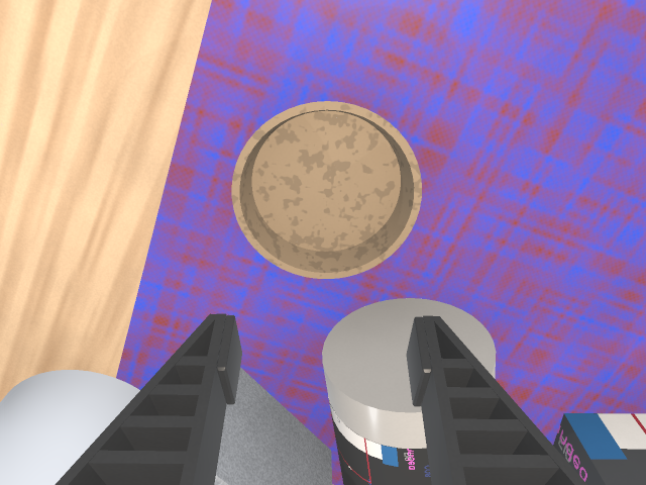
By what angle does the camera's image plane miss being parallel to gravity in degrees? 63°
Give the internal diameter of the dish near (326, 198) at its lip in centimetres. 5.6 centimeters
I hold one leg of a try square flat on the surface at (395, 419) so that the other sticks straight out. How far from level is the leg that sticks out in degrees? 73°
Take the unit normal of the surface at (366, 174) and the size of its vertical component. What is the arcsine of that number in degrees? 90°
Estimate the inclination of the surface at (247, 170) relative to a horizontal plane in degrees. 75°
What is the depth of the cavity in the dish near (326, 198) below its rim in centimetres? 1.1 centimeters
